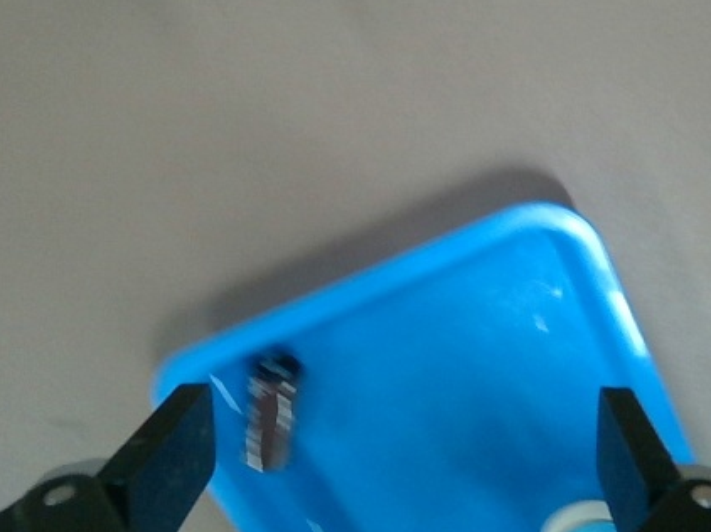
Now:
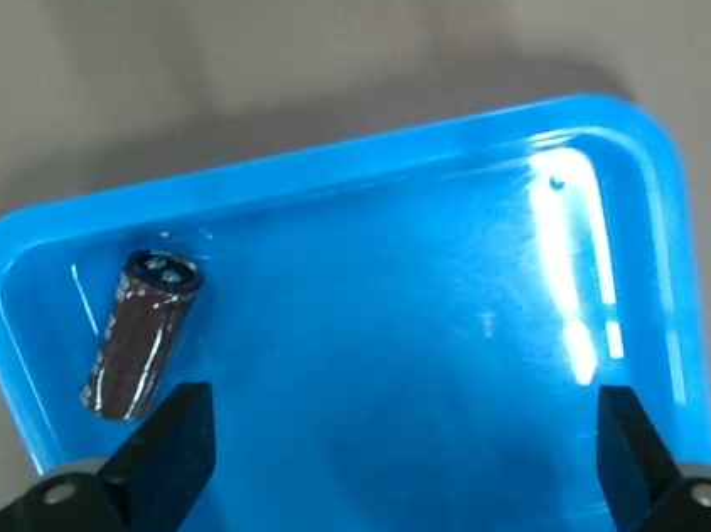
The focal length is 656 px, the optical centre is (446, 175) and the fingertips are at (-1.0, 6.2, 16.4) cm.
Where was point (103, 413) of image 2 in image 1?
[264, 469]
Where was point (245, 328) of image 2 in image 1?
[339, 393]
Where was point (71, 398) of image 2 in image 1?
[237, 462]
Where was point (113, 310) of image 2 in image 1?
[252, 403]
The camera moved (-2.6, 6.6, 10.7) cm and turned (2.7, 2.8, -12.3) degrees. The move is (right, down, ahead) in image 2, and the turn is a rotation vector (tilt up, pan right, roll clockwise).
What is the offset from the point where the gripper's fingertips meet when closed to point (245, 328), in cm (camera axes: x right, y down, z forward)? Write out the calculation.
Same point in image 1: (339, 393)
Lens distortion: small
Corrected for the turn = (339, 393) rotated by (-2.7, -2.8, 12.3) degrees = (255, 398)
Parallax in y = 398 − 328 = 70 px
Pixels from centre = 398 − 175 = 223 px
Depth = (focal length × move down − pixels from centre × move ahead) / parallax = (656 × 6.6 − 223 × 10.7) / 70 = (4329.6 − 2386.1) / 70 = 1943.5 / 70 = 27.8 cm
Right of the camera = (x − centre x) × depth / focal length = (245 − 446) × 27.8 / 656 = -8.5 cm
Down from the camera = (y − centre y) × depth / focal length = (328 − 175) × 27.8 / 656 = 6.5 cm
From the fingertips = (right, down, depth) − fingertips = (-8.5, 6.5, 27.8) − (-1.0, 6.2, 16.4) = (-7.5, 0.3, 11.4) cm
Between the fingers? no
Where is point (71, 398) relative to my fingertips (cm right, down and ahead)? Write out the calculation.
Same point in image 1: (237, 462)
Lens distortion: small
Corrected for the turn = (237, 462) rotated by (-2.7, -2.8, 12.3) degrees = (134, 448)
Parallax in x = 134 − 71 = 63 px
Pixels from centre = 134 − 446 = -312 px
Depth = (focal length × move right − pixels from centre × move ahead) / parallax = (656 × (-2.6) − (-312) × 10.7) / 63 = (-1705.6 − (-3338.4)) / 63 = 1632.8 / 63 = 25.9 cm
Right of the camera ≈ -15.0 cm
Down from the camera ≈ 8.9 cm
From the fingertips = (right, down, depth) − fingertips = (-15.0, 8.9, 25.9) − (-1.0, 6.2, 16.4) = (-14.0, 2.7, 9.5) cm
Between the fingers? no
